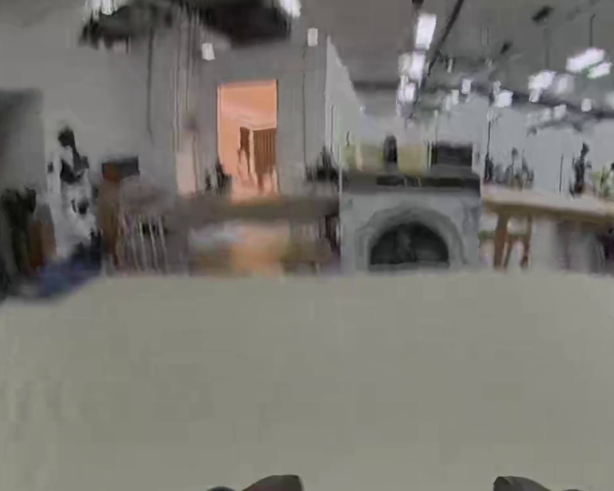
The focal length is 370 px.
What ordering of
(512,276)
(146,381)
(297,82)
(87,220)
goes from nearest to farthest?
(146,381), (512,276), (87,220), (297,82)

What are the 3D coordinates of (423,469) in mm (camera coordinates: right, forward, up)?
(108, 305, -220)

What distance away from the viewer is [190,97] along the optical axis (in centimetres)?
619.7

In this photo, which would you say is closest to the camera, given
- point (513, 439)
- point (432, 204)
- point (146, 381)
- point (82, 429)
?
point (513, 439)

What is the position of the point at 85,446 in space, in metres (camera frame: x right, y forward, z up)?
(-0.294, 0.372, -0.225)

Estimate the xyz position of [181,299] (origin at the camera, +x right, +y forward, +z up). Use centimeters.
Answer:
(-31.8, 89.9, -12.2)

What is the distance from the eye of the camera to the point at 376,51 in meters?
7.730

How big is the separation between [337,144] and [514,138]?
3.828 m

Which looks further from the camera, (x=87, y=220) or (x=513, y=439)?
(x=87, y=220)

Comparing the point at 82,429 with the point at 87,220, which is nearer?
the point at 82,429

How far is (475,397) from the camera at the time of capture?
0.412m

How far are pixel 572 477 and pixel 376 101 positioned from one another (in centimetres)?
845.5

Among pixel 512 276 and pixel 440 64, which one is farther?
pixel 440 64

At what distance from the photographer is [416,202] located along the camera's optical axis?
1.437m

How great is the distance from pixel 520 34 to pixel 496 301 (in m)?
8.906

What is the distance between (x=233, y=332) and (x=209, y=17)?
18.504 feet

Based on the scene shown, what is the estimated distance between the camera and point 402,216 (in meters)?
1.468

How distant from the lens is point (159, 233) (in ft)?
15.165

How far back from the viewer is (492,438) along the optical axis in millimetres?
331

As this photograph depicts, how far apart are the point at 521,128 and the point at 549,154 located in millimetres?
851

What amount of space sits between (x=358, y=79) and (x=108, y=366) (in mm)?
8438

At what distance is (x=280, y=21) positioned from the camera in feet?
18.345

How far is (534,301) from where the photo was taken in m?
0.729
